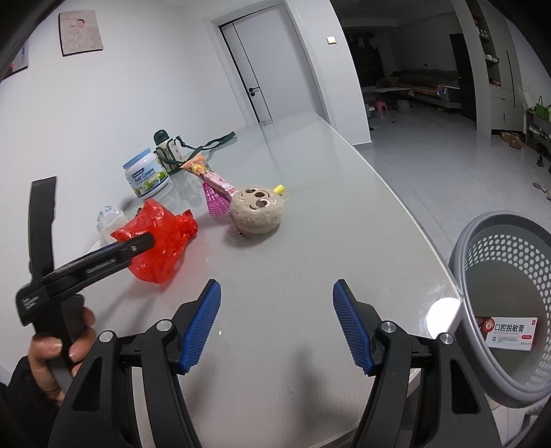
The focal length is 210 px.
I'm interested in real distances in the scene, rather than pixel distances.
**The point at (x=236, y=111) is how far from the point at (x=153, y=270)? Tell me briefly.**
Around 218.8 cm, point to point.

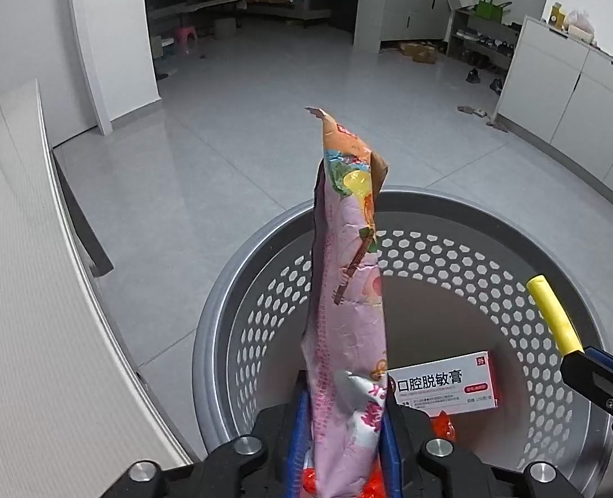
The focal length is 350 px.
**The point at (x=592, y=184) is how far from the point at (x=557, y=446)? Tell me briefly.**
Around 221.9 cm, point to point.

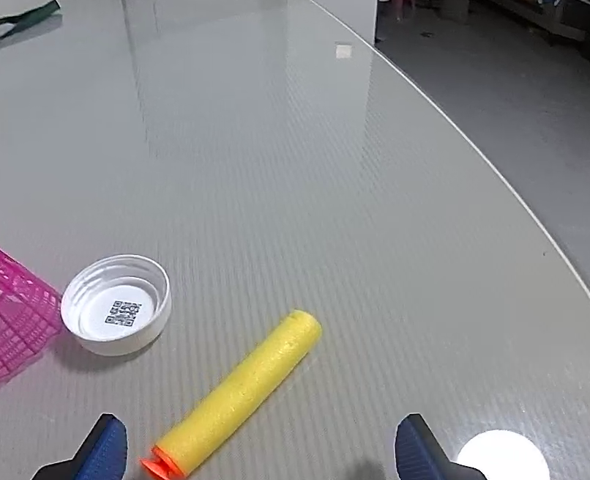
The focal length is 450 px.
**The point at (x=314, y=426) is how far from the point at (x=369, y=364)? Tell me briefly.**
Around 3.0 cm, point to point.

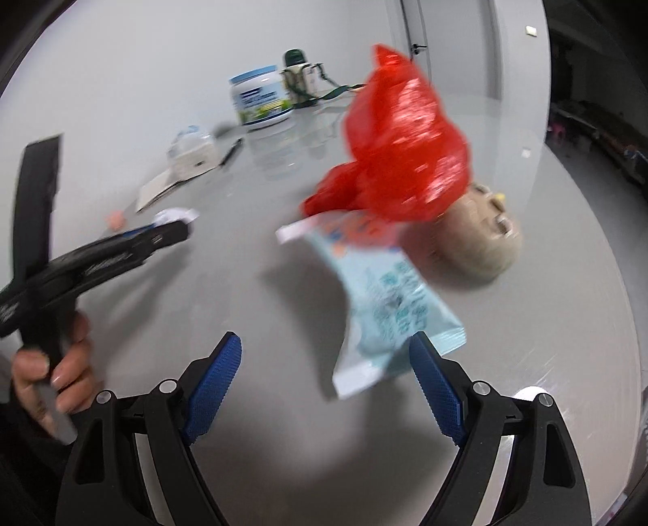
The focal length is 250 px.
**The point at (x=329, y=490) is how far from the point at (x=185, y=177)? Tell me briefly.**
Around 49.3 cm, point to point.

